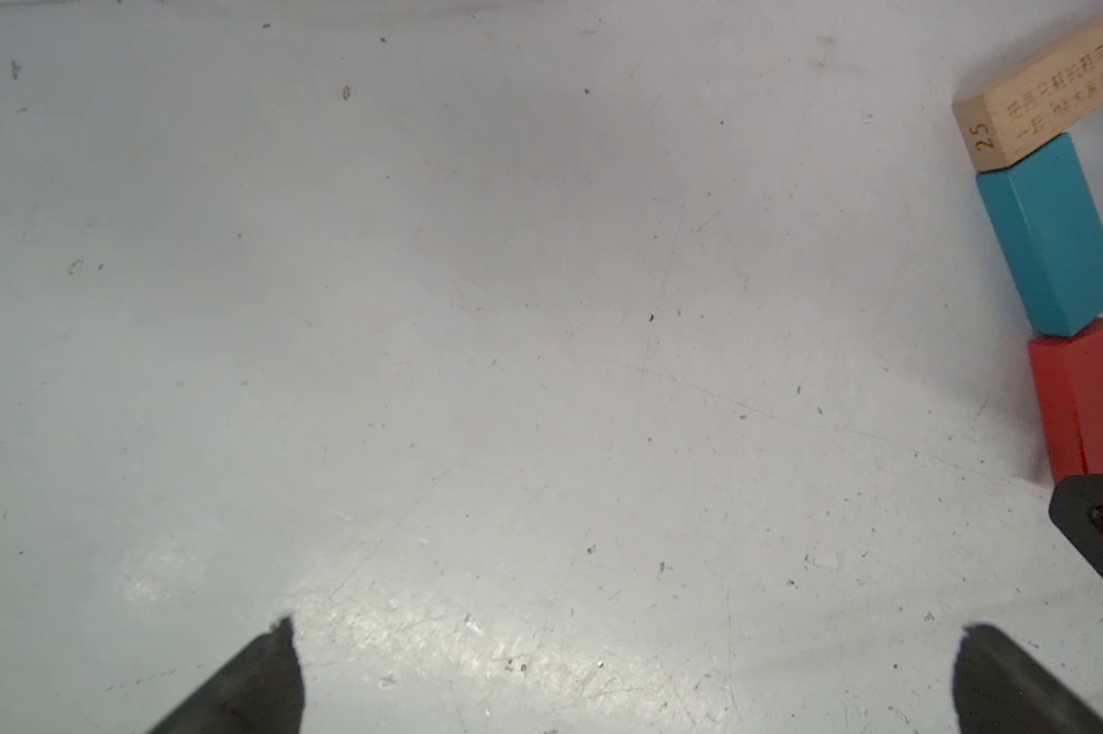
Operator: will need to grip the teal brick at (1038, 197), how wide is it
Robot: 3.3 centimetres
Operator: How long is the teal brick at (1038, 197) in actual size?
Robot: 5.9 centimetres
